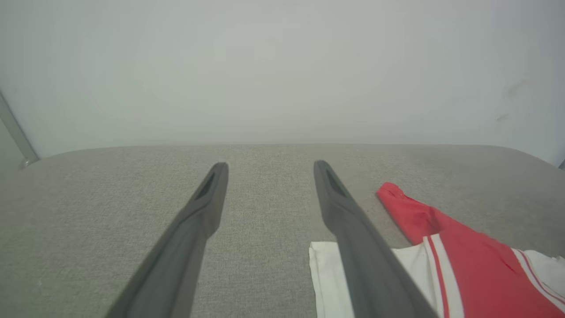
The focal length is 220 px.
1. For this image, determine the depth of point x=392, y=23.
49.0 centimetres
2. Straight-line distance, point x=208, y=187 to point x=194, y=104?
49.2 centimetres
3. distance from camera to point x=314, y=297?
18.9 centimetres
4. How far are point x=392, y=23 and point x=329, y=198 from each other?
56.7 centimetres
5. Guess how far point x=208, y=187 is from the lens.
8.8 centimetres
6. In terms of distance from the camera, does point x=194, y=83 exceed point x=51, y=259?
Yes
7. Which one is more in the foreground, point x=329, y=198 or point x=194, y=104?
Point x=329, y=198
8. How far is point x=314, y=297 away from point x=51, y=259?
25.7 centimetres
